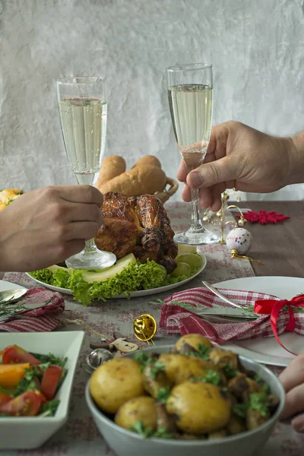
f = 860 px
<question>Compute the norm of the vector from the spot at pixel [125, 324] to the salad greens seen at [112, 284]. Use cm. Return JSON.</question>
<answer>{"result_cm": 7.3}</answer>
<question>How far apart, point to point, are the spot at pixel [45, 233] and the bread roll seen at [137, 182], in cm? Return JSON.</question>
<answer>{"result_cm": 59.8}</answer>
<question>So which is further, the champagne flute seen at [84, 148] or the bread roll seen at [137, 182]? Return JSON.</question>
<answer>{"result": "bread roll"}</answer>
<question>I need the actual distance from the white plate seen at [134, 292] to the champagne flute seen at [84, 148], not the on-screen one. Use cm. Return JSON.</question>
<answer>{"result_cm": 20.4}</answer>
